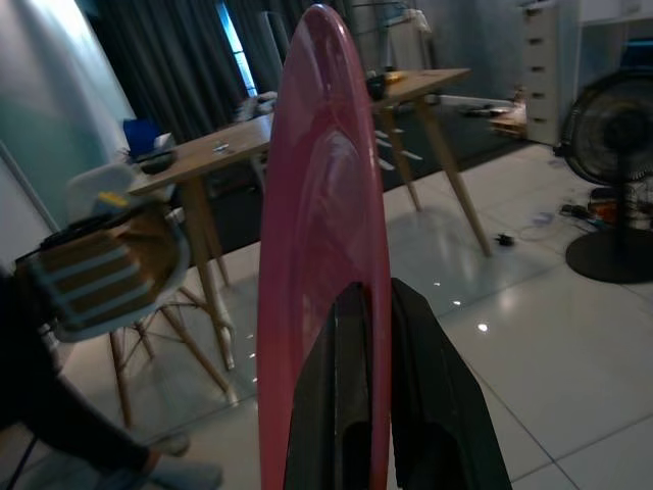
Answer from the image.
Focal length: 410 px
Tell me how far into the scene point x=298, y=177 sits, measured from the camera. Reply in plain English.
The depth of point x=298, y=177 is 18.6 centimeters.
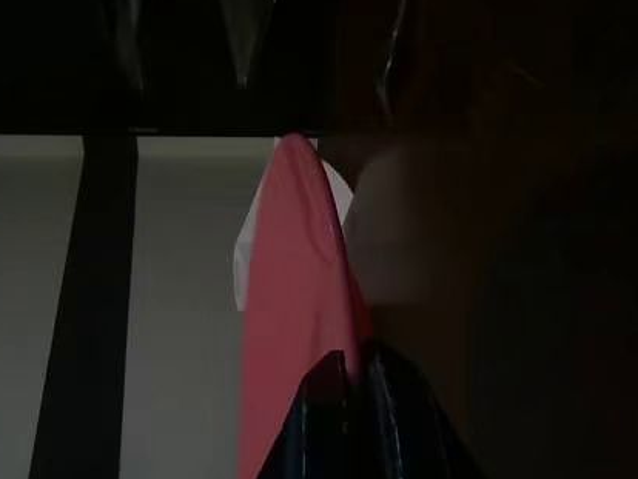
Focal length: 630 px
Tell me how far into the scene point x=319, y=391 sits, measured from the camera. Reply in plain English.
The depth of point x=319, y=391 is 8.7 centimeters.
